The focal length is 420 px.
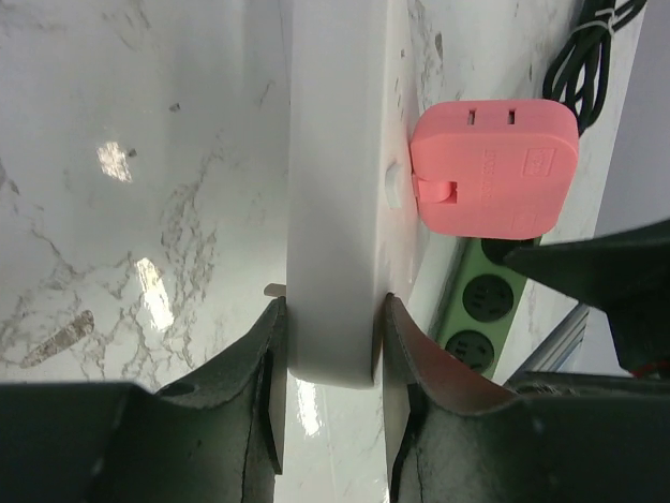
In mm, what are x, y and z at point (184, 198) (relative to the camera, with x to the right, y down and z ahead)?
(-60, -21, 167)

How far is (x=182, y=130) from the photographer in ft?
0.521

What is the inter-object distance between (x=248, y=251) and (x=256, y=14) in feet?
0.323

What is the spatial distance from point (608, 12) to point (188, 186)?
363 millimetres

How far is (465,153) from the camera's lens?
0.491 feet

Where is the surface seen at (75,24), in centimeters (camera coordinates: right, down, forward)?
(-7.9, -6.9, 12.8)

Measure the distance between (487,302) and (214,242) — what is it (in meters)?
0.215

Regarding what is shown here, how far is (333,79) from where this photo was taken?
4.73 inches

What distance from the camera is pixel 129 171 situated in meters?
0.150

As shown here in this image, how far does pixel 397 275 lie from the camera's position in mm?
157

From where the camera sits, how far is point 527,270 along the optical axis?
0.778 feet

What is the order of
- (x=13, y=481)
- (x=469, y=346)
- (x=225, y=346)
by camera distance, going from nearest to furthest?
(x=13, y=481), (x=225, y=346), (x=469, y=346)

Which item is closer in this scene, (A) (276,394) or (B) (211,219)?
(A) (276,394)

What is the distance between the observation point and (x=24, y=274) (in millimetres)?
138

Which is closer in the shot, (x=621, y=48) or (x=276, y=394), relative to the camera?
(x=276, y=394)

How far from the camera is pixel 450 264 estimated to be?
331mm

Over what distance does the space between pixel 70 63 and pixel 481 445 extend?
0.151m

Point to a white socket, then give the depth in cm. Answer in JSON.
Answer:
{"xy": [330, 187], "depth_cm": 12.5}
